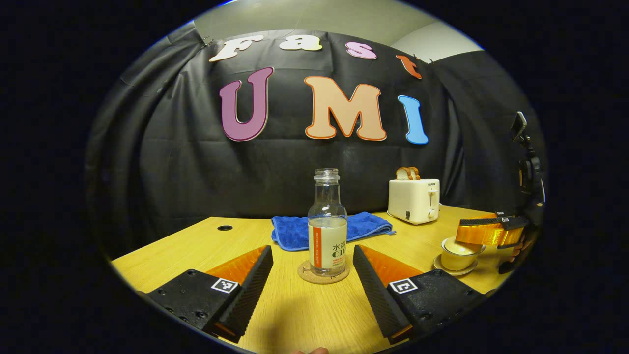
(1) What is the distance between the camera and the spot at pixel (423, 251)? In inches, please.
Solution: 8.0
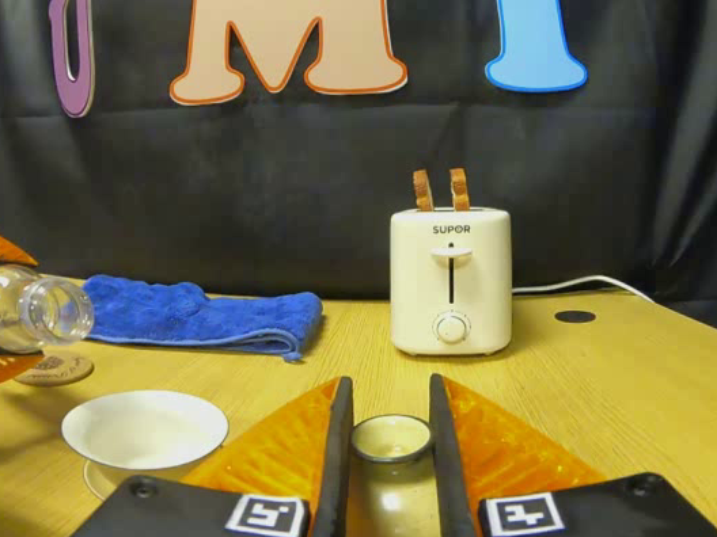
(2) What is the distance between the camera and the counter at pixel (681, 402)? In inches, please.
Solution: 10.8
